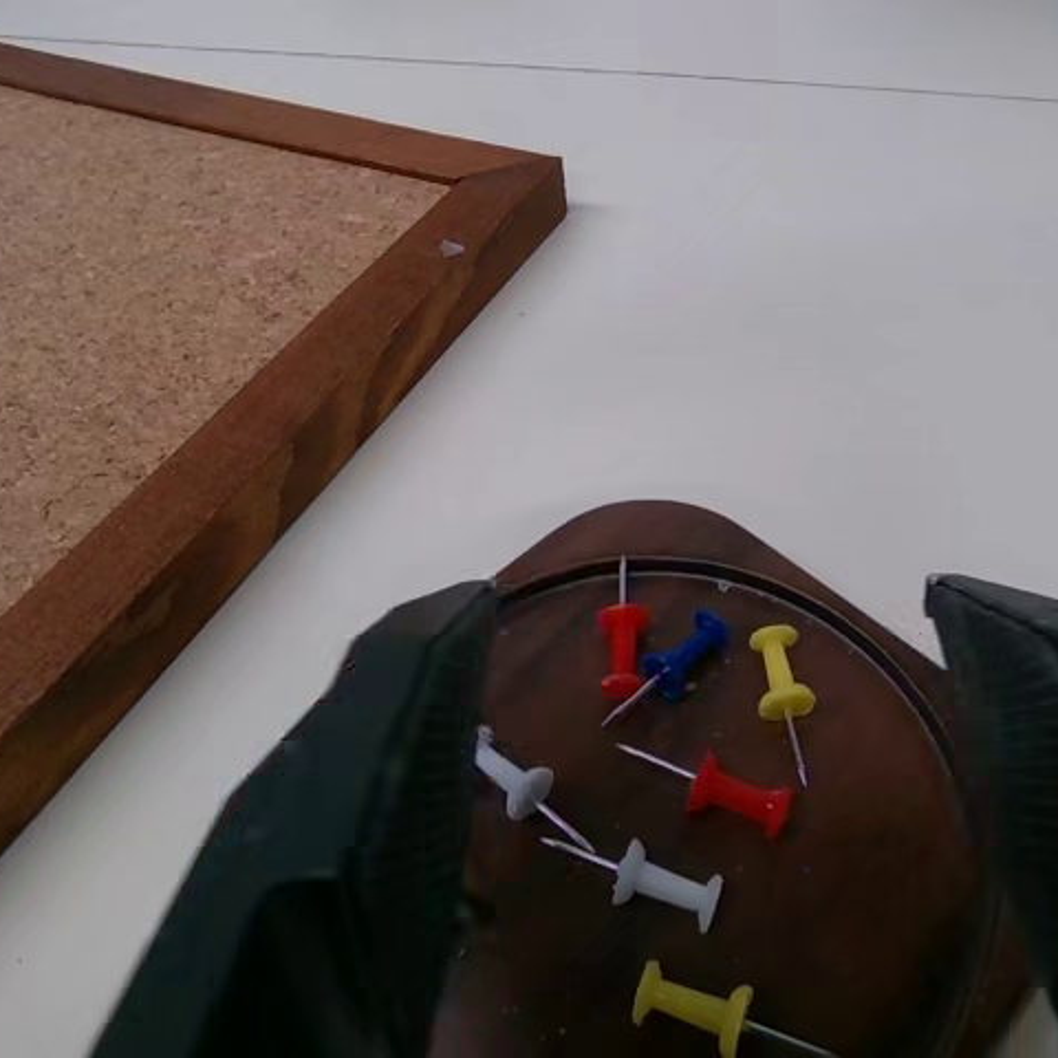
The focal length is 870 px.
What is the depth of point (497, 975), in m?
0.105
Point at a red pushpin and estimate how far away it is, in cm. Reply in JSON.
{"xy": [717, 787], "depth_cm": 11.7}
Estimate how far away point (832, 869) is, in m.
0.111
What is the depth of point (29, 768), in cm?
12.3
